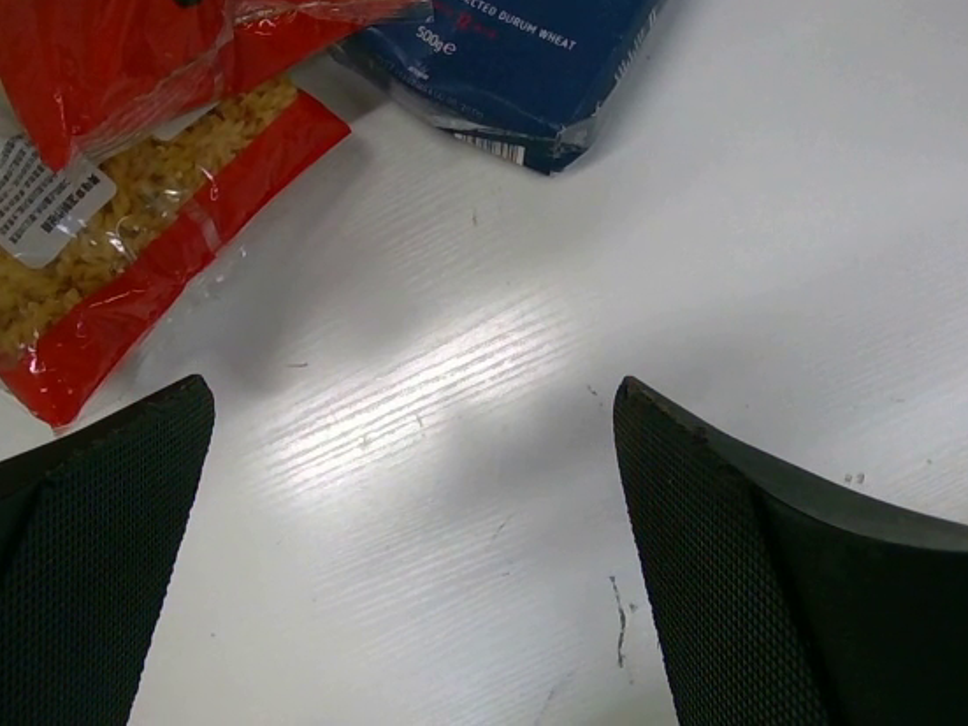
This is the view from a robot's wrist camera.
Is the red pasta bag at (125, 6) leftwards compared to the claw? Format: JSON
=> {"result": true}
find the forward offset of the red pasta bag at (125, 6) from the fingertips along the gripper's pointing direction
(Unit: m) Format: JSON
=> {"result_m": 0.134}
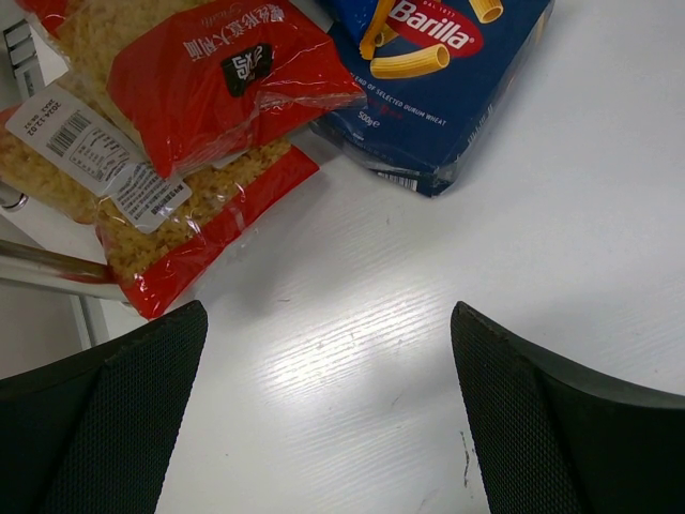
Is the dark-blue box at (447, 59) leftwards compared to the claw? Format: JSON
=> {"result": false}
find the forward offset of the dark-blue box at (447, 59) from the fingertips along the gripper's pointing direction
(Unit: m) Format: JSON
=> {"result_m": 0.239}
